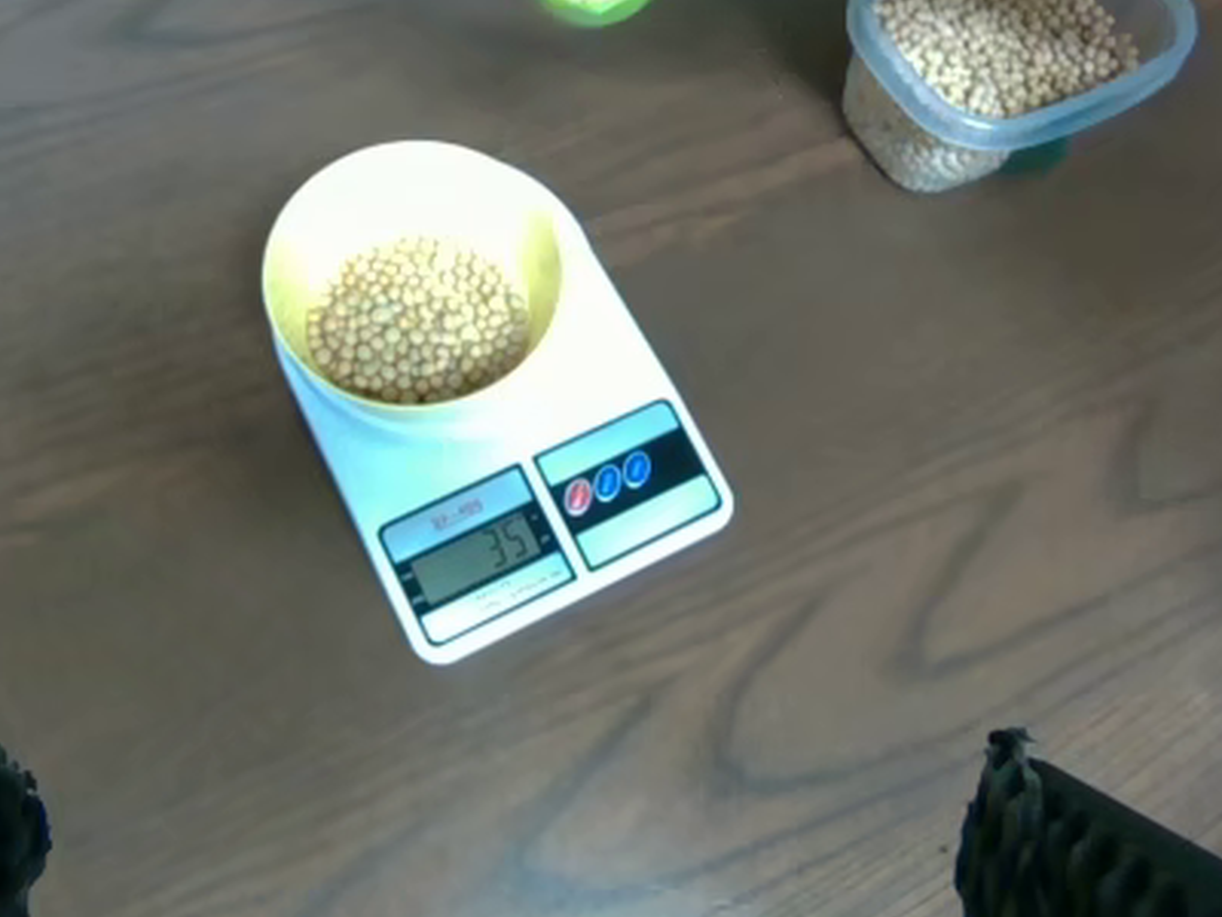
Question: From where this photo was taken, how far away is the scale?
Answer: 16.7 inches

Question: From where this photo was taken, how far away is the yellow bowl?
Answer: 16.3 inches

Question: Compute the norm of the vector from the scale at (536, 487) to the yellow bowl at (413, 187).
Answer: 5.3 inches

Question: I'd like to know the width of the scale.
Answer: 5.9 inches

